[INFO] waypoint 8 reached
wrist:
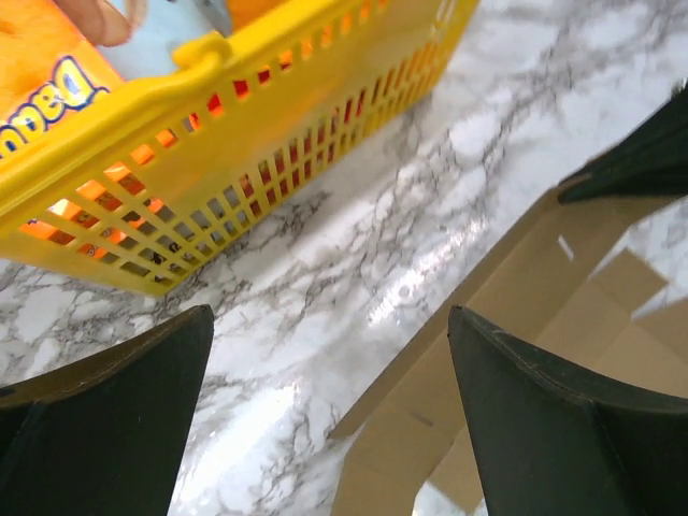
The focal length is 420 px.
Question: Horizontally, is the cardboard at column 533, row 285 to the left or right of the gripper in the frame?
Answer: Right.

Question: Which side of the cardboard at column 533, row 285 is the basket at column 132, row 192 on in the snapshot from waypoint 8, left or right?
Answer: Left.

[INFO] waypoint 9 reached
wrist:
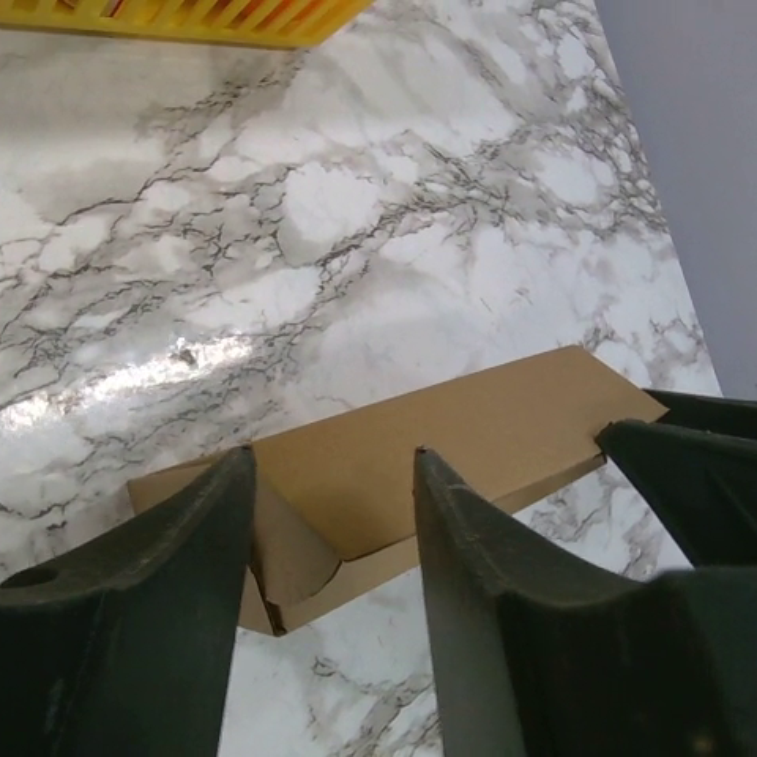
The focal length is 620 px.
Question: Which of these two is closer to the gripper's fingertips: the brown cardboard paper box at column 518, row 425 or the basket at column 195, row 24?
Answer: The brown cardboard paper box.

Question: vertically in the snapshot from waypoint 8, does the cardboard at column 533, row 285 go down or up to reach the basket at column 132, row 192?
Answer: Up.

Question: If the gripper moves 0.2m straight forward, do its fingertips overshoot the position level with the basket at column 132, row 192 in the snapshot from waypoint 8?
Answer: Yes.

